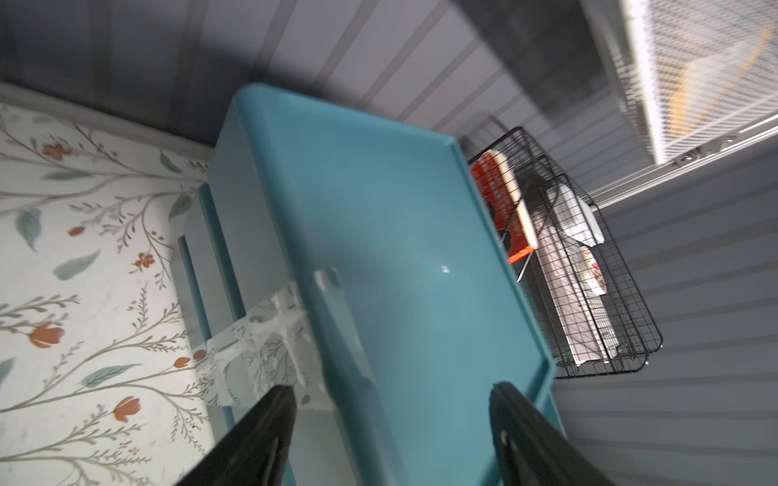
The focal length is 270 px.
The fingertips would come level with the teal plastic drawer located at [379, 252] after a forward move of 5 centimetres.
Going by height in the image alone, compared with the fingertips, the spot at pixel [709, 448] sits lower.
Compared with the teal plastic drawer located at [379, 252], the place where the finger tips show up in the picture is lower.
